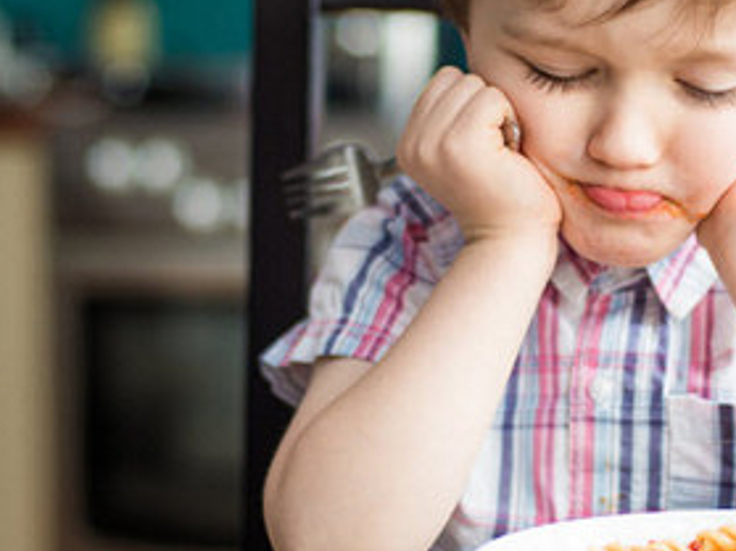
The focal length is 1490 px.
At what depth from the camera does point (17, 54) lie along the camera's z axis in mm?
3168

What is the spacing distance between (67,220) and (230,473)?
0.50m

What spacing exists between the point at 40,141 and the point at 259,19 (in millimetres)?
1500

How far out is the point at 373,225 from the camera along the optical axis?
3.33 ft

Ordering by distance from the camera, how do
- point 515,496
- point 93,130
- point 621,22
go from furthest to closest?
point 93,130
point 515,496
point 621,22

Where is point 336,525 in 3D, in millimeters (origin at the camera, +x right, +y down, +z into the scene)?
(-15, 125, 755)

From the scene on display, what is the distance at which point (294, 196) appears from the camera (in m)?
0.97

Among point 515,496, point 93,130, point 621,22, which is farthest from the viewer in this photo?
point 93,130

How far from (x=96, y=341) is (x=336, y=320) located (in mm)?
1719

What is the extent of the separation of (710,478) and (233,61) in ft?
7.77

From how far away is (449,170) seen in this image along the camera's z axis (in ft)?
2.72

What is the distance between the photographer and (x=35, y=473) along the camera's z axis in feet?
8.19

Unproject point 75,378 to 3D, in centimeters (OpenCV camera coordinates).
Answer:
(-49, 17, 261)

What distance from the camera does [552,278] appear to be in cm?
97

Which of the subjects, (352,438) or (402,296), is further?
(402,296)

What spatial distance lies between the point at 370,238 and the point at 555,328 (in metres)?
0.14

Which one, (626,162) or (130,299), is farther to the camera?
(130,299)

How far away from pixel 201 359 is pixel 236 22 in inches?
38.5

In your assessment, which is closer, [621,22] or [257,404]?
[621,22]

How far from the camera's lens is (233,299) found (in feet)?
8.38

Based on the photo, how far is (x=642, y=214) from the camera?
0.80 metres

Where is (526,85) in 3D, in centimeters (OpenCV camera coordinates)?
(9, -10, 80)

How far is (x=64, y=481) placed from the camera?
2.63 metres
